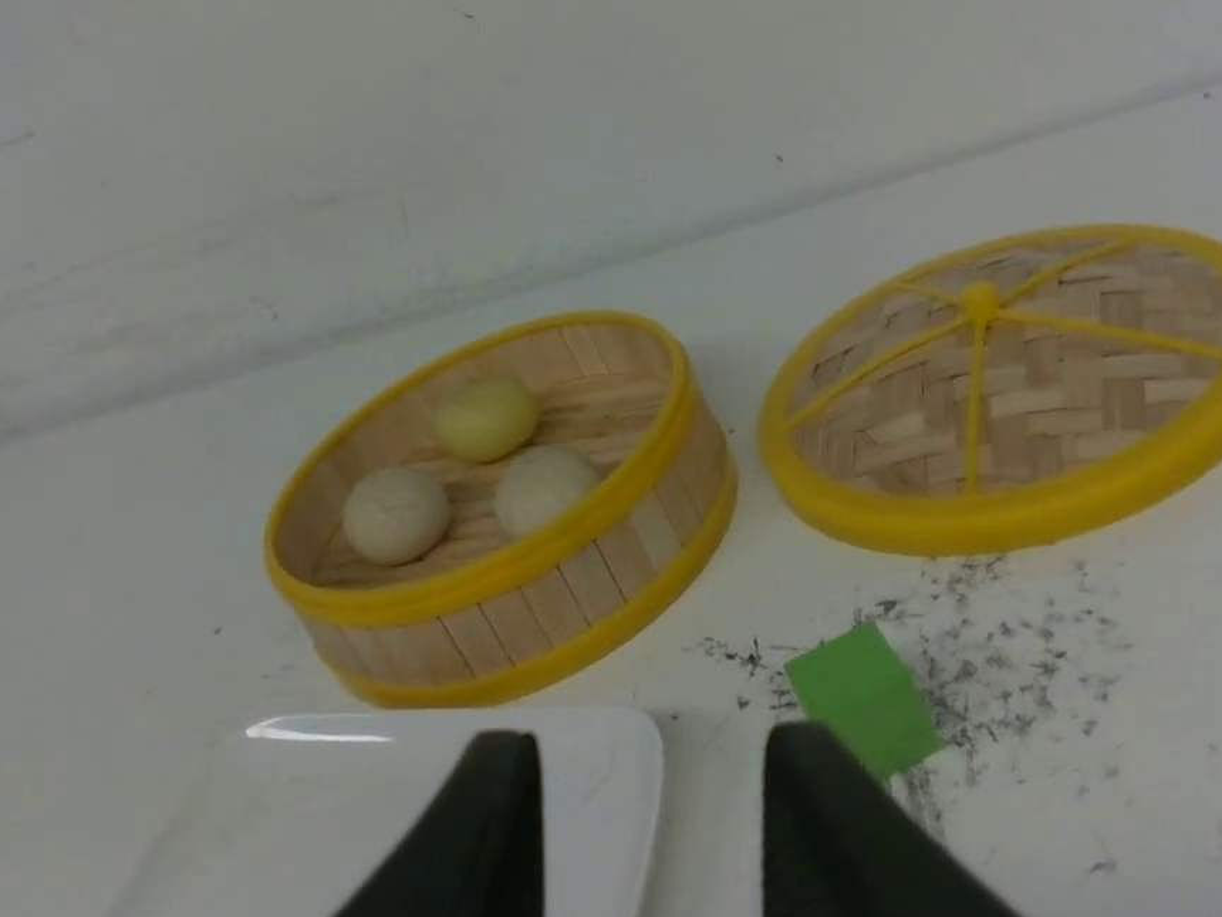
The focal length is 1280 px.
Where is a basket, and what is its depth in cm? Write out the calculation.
Position in the image: (510, 624)
Opposite edges: (306, 626), (707, 405)
Apparent span = √((707 - 306)² + (626 - 405)²) = 458 px
Actual span ≈ 18.6 cm
Depth = focal length · actual span / apparent span = 1280 · 18.6 / 458 = 52.0 cm
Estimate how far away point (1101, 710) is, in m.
0.394
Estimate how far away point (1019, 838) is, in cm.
37.5
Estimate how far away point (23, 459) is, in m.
0.987
